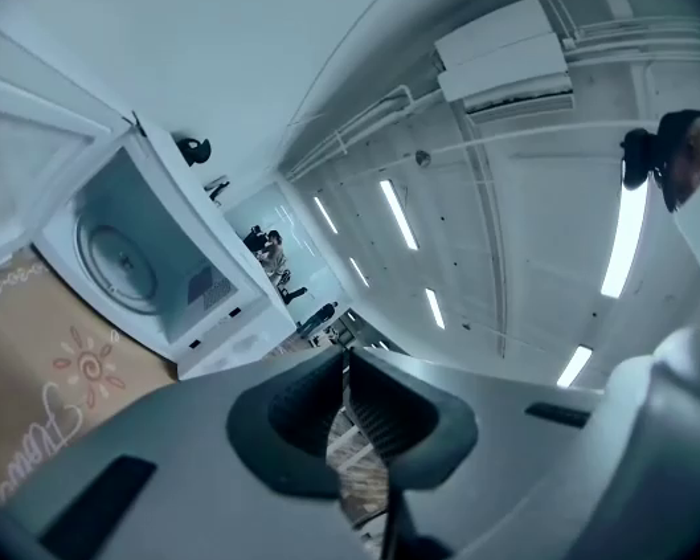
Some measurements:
If I'm looking through this camera, how far away is the surface at x=281, y=186? It's roughly 4.91 m from the lens.
What's the depth of the surface at x=525, y=327 in this frame? 2.84 m or so.
At what distance from the camera does the surface at x=422, y=221 appear? 3.44 m or so.
What is the depth value of the microwave at x=208, y=295? Somewhere near 0.35 m.
please estimate depth for the surface at x=499, y=362 3.88 m, roughly.
The surface at x=364, y=80 — depth? Depth: 1.61 m.
Estimate how far from the lens the surface at x=502, y=215 is. Around 2.09 m.
